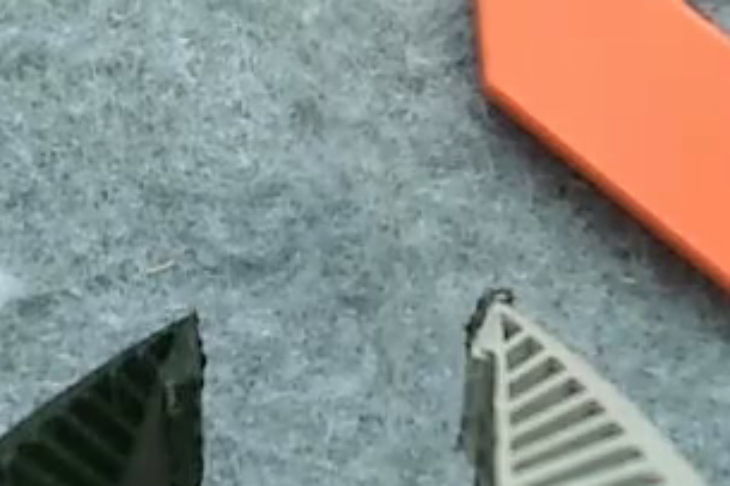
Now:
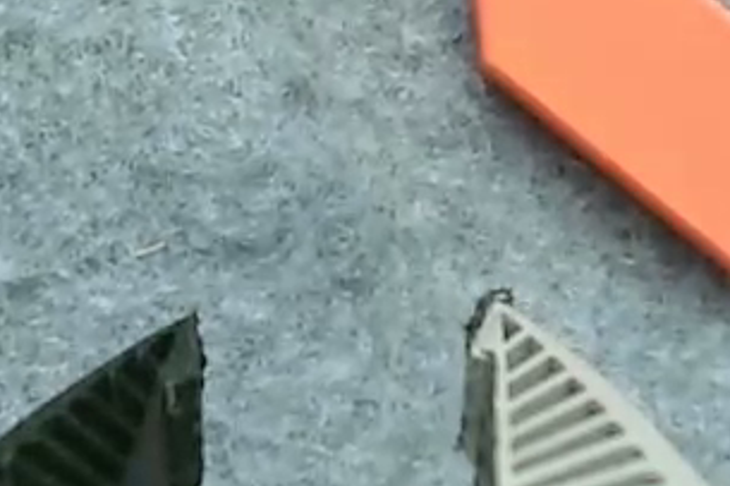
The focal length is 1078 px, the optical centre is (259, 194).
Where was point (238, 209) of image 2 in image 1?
[245, 228]
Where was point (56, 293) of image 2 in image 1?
[67, 310]
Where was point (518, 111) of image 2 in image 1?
[519, 132]
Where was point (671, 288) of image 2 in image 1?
[670, 306]
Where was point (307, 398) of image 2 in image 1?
[313, 414]
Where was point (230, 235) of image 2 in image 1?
[239, 254]
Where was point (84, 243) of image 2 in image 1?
[95, 261]
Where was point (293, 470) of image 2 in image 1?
[298, 485]
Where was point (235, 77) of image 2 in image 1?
[243, 99]
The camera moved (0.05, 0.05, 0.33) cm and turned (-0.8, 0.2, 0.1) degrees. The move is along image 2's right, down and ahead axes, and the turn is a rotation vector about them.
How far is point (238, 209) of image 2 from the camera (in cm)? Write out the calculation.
In image 1: (245, 228)
Lens distortion: small
Corrected for the turn = (245, 228) rotated by (0.8, -0.2, -0.1) degrees = (241, 213)
Disparity in y = 213 - 209 = 4 px, too small to triangulate
Estimated depth ~ 15.3 cm
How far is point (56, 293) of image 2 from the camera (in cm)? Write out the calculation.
In image 1: (67, 310)
Lens distortion: small
Corrected for the turn = (67, 310) rotated by (0.8, -0.2, -0.1) degrees = (64, 295)
Disparity in x = 64 - 56 = 8 px, too small to triangulate
Estimated depth ~ 15.6 cm
